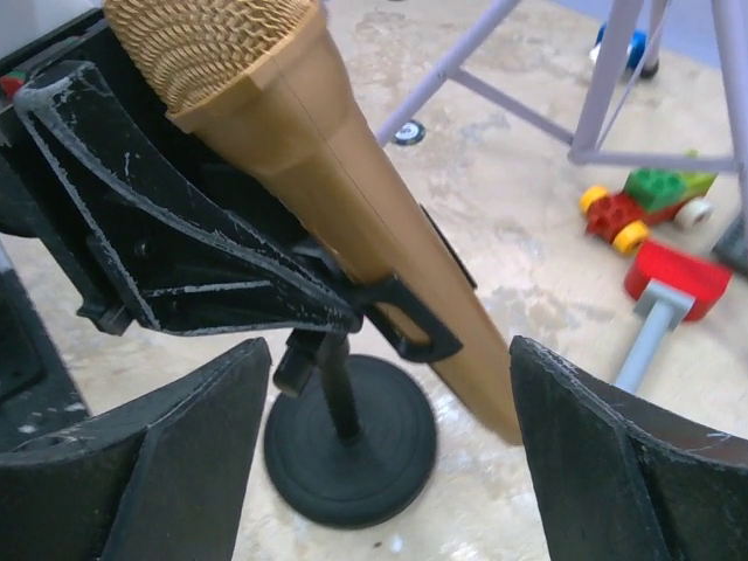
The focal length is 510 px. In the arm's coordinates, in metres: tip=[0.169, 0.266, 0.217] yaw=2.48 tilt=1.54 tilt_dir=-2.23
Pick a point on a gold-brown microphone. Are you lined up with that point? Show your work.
Gold-brown microphone: at (239, 63)
Going straight down, the gripper lands at: (411, 556)
Gap right in the image ≈ -0.029 m
Gap up in the image ≈ 0.037 m
Image right, in the arm's axes = (cos(yaw), sin(yaw)) = (cos(2.48), sin(2.48)) = (-0.789, 0.614)
Image up, in the arm's axes = (-sin(yaw), cos(yaw)) = (-0.614, -0.789)
Move = gap right × image right + gap up × image up = -0.029 × (-0.789, 0.614) + 0.037 × (-0.614, -0.789) = (0.000, -0.047) m
Target = tip + move = (0.169, 0.266) + (0.000, -0.047) = (0.169, 0.219) m
Distance to move = √(0.000² + (-0.047)²) = 0.047 m
Lined up (within 0.02 m)? 0.047 ≥ 0.02, so no
